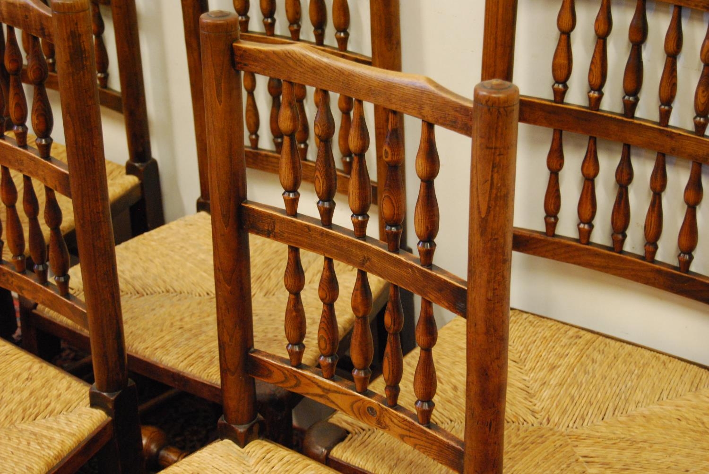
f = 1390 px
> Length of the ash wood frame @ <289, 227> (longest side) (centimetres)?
49.9 cm
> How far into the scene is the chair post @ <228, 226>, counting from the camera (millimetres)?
1427 mm
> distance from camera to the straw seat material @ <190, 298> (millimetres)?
1867 mm
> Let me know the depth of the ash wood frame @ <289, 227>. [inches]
55.2 in
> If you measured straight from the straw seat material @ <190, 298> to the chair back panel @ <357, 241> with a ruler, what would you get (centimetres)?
56.0 cm
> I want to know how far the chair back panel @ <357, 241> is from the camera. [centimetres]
136.0 cm
